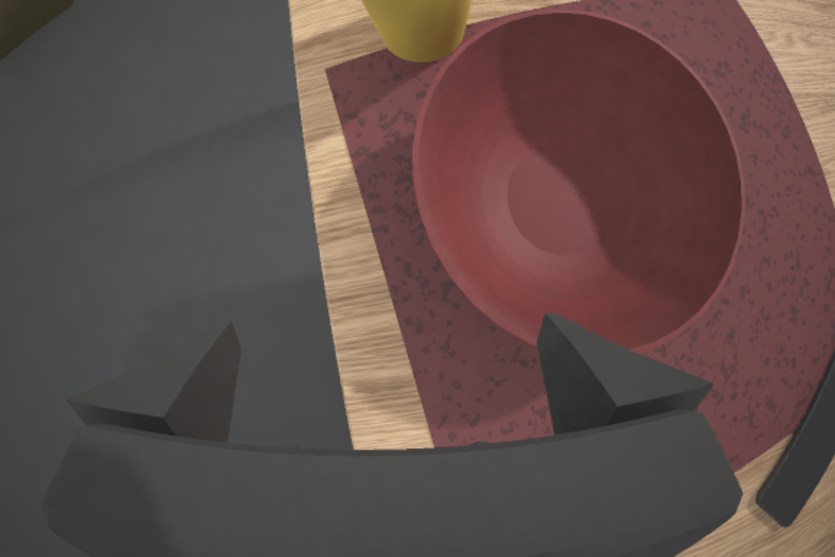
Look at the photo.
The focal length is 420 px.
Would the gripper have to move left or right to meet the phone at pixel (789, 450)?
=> right
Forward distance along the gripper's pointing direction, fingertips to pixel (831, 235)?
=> 85 mm
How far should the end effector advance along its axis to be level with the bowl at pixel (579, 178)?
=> 142 mm
